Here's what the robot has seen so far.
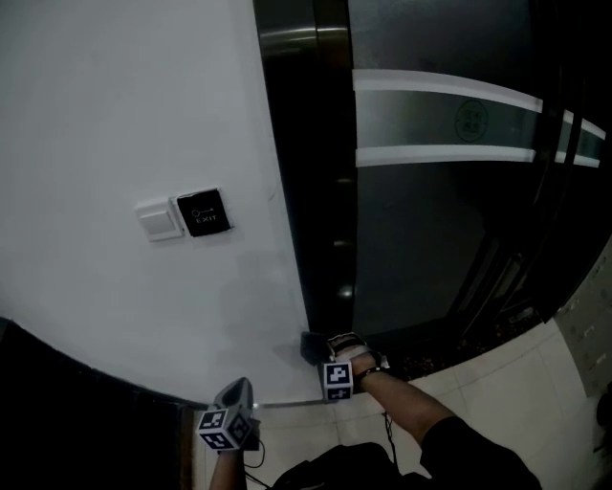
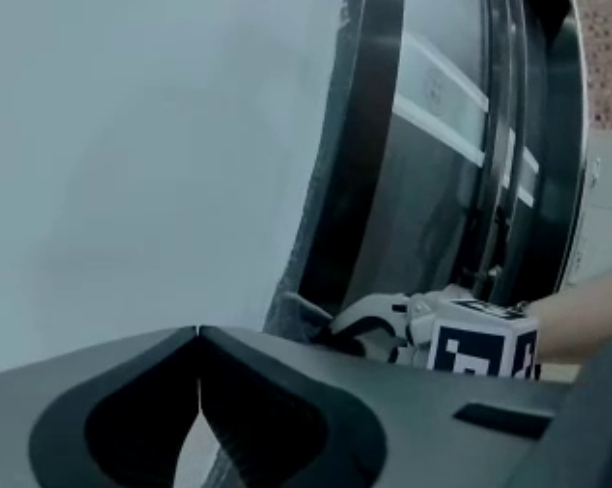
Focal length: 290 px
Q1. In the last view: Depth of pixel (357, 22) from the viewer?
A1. ~27.9 centimetres

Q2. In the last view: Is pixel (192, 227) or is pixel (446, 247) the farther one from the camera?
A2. pixel (446, 247)

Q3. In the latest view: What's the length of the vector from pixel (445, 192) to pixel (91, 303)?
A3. ~94.5 centimetres

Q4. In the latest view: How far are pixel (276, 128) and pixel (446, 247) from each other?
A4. ~88.5 centimetres

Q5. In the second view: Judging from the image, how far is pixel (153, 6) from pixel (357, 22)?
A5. ~22.6 centimetres

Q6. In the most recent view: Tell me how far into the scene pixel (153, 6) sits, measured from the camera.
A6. ~18.0 centimetres

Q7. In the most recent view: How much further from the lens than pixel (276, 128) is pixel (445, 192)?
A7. ~61.5 centimetres

